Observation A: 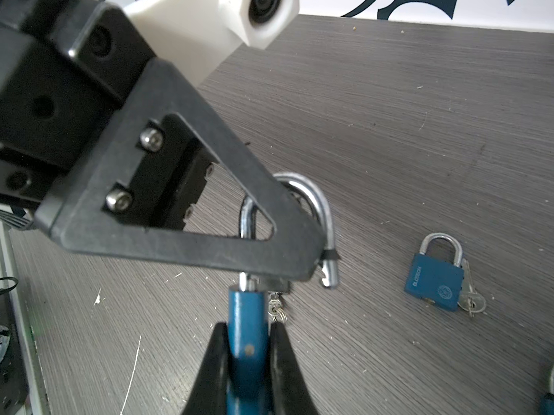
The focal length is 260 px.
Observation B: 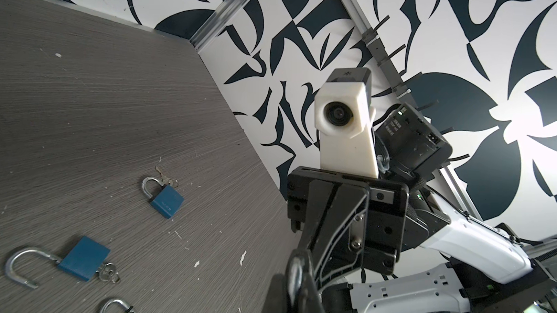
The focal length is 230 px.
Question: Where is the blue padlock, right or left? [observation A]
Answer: right

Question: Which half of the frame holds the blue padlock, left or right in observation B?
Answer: left

